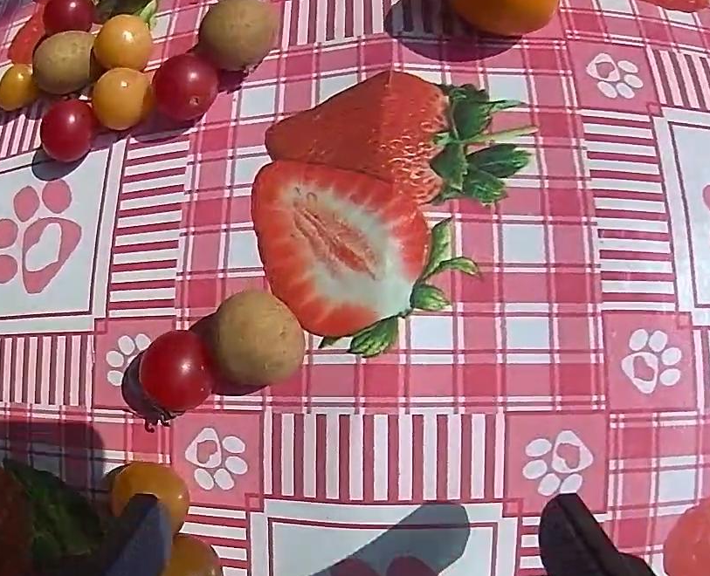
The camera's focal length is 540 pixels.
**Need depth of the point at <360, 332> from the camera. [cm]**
15.0

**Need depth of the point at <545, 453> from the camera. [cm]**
13.8

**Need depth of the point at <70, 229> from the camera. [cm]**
17.4

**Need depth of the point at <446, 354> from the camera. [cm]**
14.7

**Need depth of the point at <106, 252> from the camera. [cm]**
16.9

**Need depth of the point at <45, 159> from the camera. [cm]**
18.3

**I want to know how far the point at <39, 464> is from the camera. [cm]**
15.6

